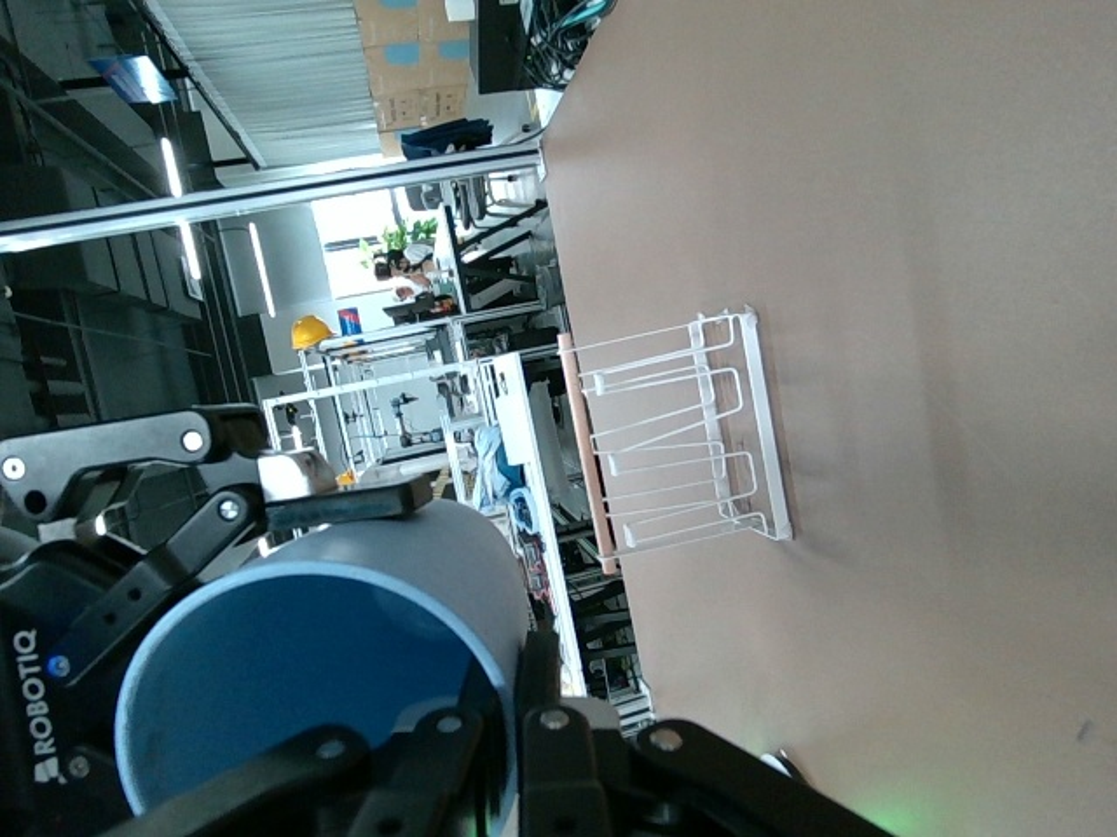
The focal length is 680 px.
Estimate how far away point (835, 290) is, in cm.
51.6
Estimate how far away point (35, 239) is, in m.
1.335
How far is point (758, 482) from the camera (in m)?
0.704
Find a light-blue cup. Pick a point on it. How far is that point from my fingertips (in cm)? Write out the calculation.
Where the fingertips would meet: pixel (518, 666), depth ≈ 16.4 cm
Light-blue cup: pixel (358, 628), depth ≈ 19.9 cm
Ahead = object depth - fingertip depth = 19.9 - 16.4 = 3.5 cm
Right of the fingertips ≈ -4.9 cm
Down from the fingertips ≈ 0.2 cm
Distance = √(ahead² + right² + down²) = √(3.5² + (-4.9)² + 0.2²) = 6.0 cm
